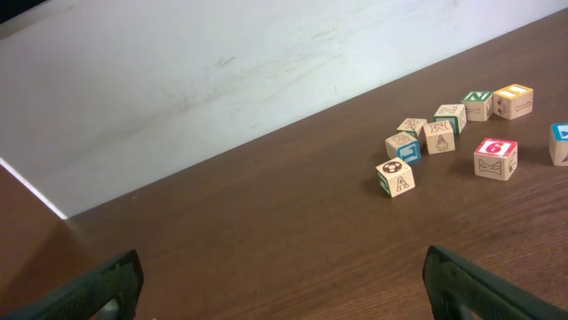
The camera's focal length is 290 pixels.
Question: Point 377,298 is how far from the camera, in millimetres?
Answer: It's 249 mm away.

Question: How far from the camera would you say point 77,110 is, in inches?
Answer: Maybe 22.7 in.

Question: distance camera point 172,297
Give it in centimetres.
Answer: 34.4 cm or so.

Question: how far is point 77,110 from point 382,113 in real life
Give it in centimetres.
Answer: About 59.7 cm.

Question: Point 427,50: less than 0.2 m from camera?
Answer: No.

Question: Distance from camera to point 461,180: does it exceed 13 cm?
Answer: Yes.

